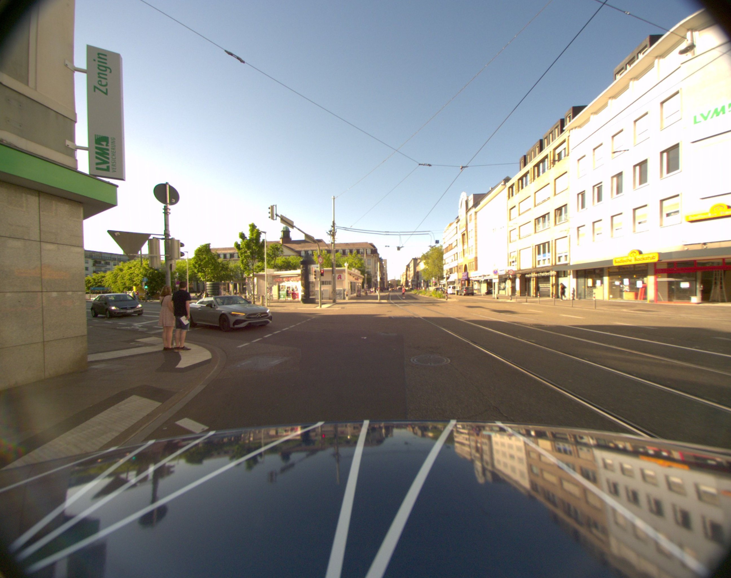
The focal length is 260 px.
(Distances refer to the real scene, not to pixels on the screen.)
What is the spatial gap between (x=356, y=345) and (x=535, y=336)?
18.2 ft

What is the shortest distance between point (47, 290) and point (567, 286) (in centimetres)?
3119

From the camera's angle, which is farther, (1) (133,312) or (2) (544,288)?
(2) (544,288)

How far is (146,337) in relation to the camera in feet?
32.4

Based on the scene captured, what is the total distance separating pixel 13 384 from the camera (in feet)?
13.4

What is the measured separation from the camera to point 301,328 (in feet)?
35.8

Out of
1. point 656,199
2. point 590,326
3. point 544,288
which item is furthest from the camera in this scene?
point 544,288

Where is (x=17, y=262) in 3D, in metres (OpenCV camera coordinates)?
(-5.68, -0.49, 4.18)

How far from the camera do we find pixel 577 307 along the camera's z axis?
18.3 meters

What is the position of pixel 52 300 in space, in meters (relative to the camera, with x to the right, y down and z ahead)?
(-5.61, 0.15, 4.58)

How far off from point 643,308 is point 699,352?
13.3 metres

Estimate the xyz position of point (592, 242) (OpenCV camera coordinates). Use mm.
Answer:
(19248, -4193, 21923)

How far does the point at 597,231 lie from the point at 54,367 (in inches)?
1215

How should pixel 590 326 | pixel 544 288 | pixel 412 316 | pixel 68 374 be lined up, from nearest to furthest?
pixel 68 374 → pixel 590 326 → pixel 412 316 → pixel 544 288

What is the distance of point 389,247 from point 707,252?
65.4ft

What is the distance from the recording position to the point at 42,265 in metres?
4.45

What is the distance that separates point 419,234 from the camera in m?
25.9

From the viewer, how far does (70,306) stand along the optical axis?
483 cm

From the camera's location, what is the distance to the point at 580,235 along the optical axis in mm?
23473

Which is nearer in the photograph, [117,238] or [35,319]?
[35,319]

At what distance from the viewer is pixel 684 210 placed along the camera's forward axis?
14909 mm

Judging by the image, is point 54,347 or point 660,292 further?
point 660,292

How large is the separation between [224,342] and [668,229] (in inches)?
988
